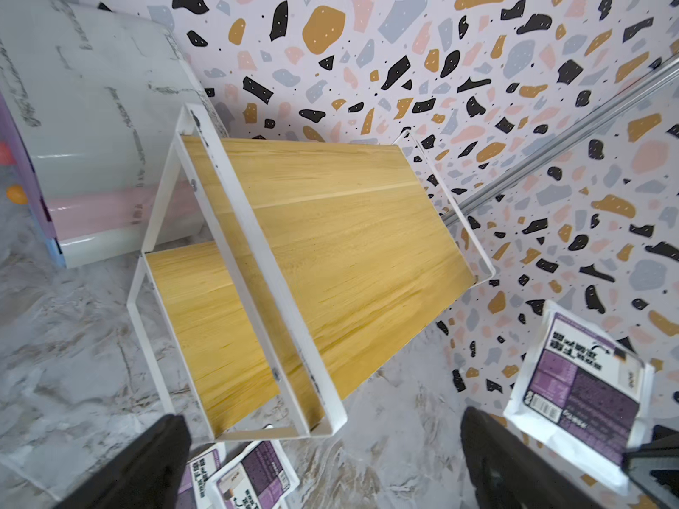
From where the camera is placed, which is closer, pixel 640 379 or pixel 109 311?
pixel 640 379

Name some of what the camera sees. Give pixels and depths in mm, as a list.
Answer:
- shelf [341, 246]: 243 mm

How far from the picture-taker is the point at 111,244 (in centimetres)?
38.2

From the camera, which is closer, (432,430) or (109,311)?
(109,311)

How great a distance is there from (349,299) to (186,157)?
149 millimetres

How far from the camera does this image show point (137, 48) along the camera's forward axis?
1.088 ft

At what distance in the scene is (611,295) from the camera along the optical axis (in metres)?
0.630

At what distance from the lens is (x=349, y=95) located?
531mm

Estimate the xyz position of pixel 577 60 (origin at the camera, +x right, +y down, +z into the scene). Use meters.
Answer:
(0.433, -0.331, 0.560)

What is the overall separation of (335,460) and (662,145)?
84.5 centimetres

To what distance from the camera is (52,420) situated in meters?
0.315

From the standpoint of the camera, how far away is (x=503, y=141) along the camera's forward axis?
27.72 inches

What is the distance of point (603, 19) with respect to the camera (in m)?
0.508

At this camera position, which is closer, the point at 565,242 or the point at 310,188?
the point at 310,188

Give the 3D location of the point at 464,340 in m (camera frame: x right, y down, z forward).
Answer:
(0.363, 0.237, 0.848)

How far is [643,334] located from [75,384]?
962 millimetres

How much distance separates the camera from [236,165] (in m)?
0.209

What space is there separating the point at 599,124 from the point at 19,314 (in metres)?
1.077
